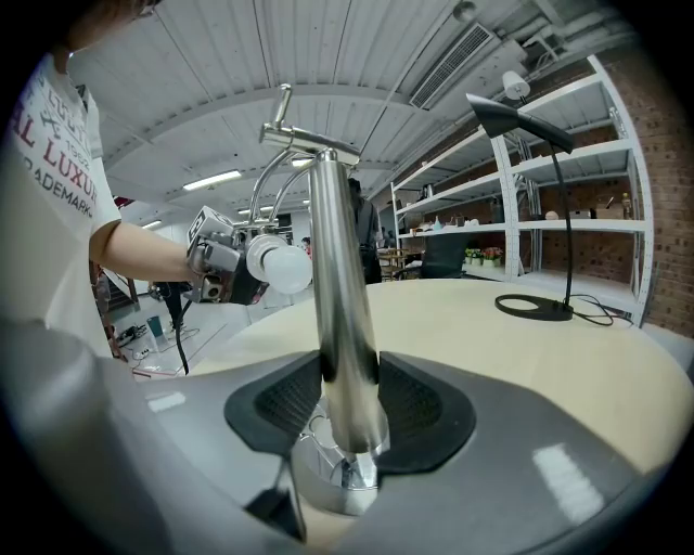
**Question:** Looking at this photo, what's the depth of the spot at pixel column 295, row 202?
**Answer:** 400 centimeters

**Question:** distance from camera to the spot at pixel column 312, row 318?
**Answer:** 44 centimeters

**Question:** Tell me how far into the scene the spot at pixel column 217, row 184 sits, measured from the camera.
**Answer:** 272 centimeters

